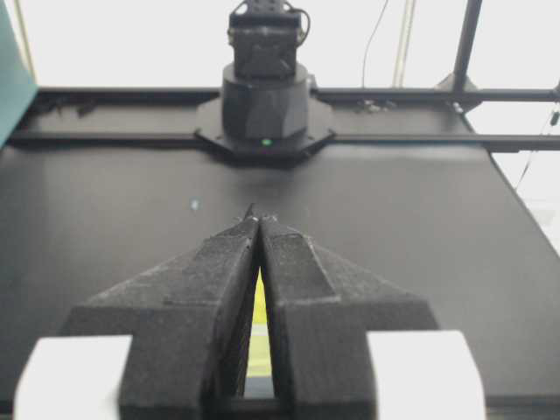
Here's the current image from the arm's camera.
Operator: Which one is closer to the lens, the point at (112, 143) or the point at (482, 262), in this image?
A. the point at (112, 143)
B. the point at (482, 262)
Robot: B
